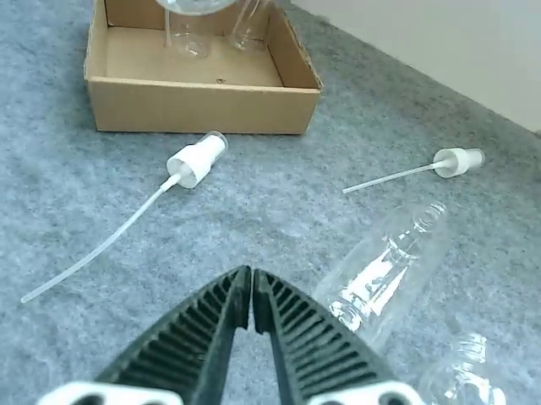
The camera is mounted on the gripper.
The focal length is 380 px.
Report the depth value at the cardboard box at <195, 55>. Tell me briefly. The distance from the camera to the cardboard box at <195, 55> is 34.1 cm.
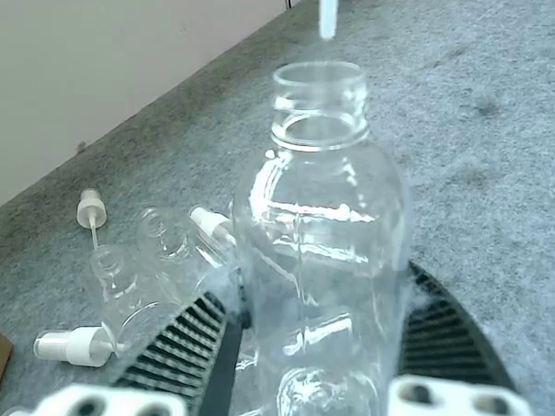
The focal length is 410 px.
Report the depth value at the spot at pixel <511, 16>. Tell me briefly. The distance from the camera to the spot at pixel <511, 16> is 43.7 cm.
